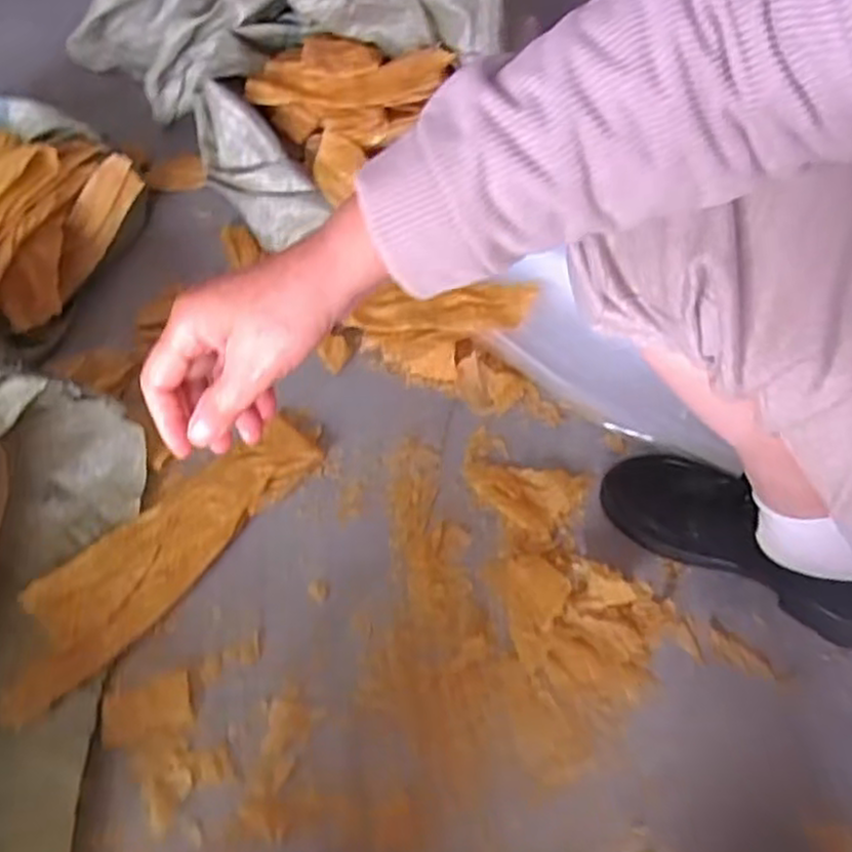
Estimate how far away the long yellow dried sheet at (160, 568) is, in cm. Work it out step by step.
Endpoints: (2, 696), (324, 449)
Real size: about 39.0 cm
Size in pixels = sqrt((324 - 2)^2 + (696 - 449)^2) = 406 px
Focal length: about 760 px
Depth = focal length * real size / size in pixels = 760 * 39.0 / 406 = 73.0 cm
